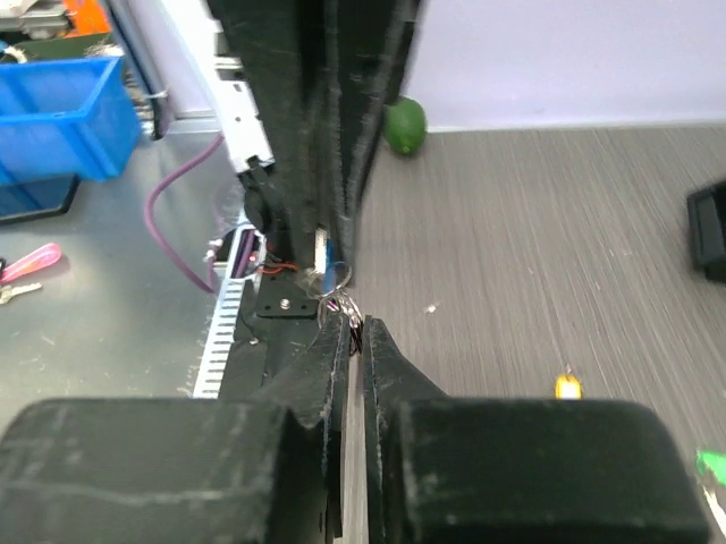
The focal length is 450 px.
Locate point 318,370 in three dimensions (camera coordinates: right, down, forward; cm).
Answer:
(-1.0, 2.1, 9.4)

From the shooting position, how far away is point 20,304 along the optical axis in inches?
20.31

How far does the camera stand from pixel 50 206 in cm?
59.6

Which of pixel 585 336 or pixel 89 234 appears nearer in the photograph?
pixel 585 336

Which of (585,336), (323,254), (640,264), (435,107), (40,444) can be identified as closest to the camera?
(40,444)

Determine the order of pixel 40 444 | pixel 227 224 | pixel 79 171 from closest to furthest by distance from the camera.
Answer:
1. pixel 40 444
2. pixel 227 224
3. pixel 79 171

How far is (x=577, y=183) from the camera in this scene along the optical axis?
0.588 meters

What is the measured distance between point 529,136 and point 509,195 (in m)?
0.136

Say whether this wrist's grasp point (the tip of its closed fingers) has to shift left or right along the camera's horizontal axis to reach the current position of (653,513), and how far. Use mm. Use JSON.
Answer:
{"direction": "right", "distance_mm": 22}

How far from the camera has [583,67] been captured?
66.4cm

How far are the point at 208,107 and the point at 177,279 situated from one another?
349 mm

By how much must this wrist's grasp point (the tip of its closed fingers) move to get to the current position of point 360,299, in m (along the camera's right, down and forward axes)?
(-0.002, 0.014, 0.347)

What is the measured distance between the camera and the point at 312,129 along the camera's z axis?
0.139 meters

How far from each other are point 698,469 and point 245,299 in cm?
49.5

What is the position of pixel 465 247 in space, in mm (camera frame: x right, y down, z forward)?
(121, -29, 533)

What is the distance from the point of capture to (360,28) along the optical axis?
0.387ft

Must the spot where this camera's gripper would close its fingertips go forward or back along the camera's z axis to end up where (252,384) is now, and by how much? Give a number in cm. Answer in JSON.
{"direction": "forward", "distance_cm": 28.6}

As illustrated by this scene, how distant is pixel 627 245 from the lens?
52.0 centimetres

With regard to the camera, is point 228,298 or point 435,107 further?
point 435,107

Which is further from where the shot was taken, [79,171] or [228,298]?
[79,171]

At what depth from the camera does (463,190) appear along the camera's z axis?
1.943ft

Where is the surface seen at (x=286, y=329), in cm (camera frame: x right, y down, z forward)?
(-8.4, 6.2, 47.6)

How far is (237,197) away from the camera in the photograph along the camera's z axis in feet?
2.000

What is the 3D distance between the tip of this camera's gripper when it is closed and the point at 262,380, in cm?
32.0

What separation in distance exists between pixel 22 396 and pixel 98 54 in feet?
1.803

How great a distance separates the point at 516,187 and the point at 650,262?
18.3 centimetres

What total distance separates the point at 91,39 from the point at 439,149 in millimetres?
690
